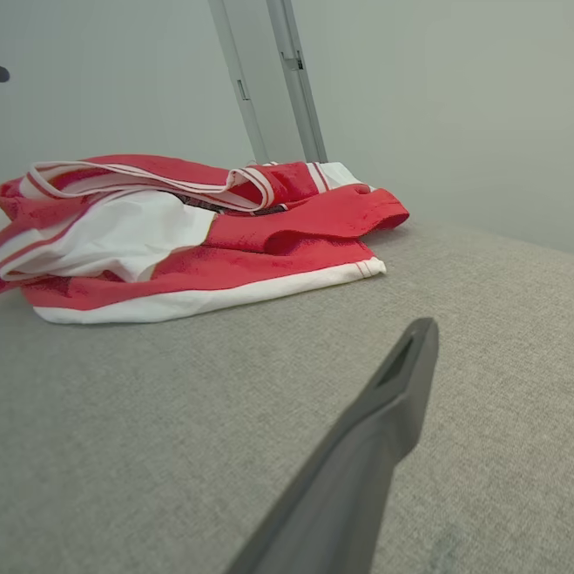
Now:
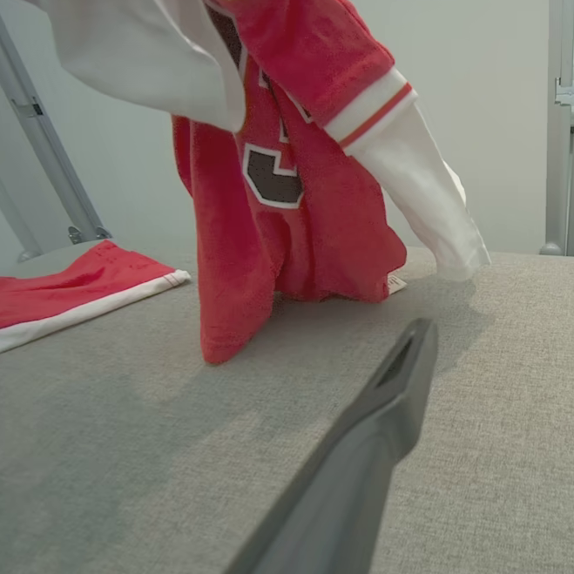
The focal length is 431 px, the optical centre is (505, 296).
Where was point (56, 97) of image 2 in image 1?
[313, 52]
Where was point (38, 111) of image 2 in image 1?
[300, 65]
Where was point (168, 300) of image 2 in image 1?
[352, 297]
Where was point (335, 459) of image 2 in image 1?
on the gripper
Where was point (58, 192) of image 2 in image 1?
[300, 143]
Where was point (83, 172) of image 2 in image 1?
[323, 128]
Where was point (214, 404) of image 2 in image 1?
hidden
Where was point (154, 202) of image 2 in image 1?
[375, 165]
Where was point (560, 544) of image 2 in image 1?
out of view
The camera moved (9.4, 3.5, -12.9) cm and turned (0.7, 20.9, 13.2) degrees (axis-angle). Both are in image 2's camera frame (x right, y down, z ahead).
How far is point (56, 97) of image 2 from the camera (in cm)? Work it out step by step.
Match in image 1: (313, 52)
Lens distortion: too large to triangulate
Estimated depth ≈ 78.7 cm
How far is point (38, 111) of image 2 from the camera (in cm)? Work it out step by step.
Match in image 1: (300, 65)
Lens distortion: too large to triangulate
Estimated depth ≈ 79.4 cm
